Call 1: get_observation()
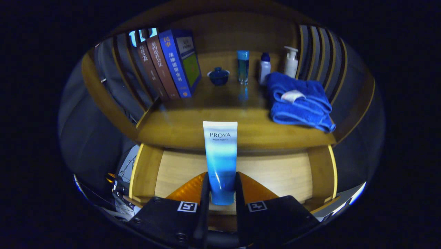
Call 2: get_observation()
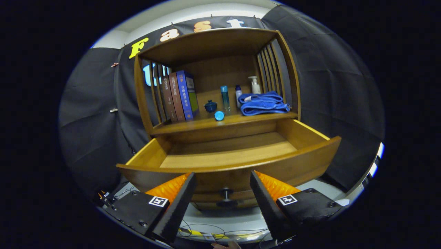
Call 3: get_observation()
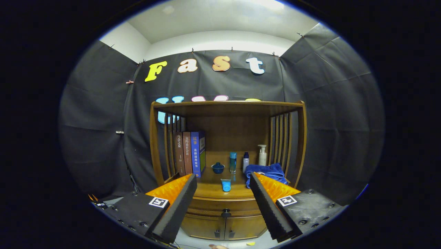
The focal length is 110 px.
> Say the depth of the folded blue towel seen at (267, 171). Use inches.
Around 16.6 inches.
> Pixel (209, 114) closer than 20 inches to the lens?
No.
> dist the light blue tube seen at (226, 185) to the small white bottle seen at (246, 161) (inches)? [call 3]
Somewhere around 8.1 inches.
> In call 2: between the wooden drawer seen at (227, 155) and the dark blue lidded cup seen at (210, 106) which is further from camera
That's the dark blue lidded cup.
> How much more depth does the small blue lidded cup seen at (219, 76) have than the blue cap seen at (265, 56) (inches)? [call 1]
The small blue lidded cup seen at (219, 76) is farther by 2.8 inches.
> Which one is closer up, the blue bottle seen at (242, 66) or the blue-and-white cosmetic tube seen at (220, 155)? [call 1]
The blue-and-white cosmetic tube is nearer the lens.
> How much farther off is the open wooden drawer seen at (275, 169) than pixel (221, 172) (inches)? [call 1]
Roughly 5.6 inches.
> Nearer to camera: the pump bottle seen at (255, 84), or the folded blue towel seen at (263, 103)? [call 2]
The closer one is the folded blue towel.
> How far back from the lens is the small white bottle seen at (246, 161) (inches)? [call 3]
I'd estimate 22.2 inches.
